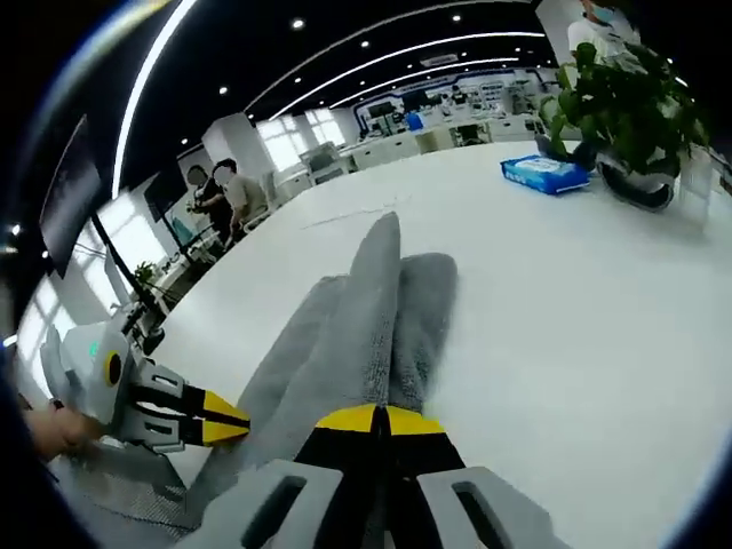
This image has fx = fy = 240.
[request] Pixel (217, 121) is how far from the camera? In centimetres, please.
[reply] About 238 centimeters.
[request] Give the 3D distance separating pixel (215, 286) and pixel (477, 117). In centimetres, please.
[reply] The distance is about 307 centimeters.
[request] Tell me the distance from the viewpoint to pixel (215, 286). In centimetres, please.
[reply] I'd say 56 centimeters.
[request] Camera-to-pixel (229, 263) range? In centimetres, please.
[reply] Close to 69 centimeters.
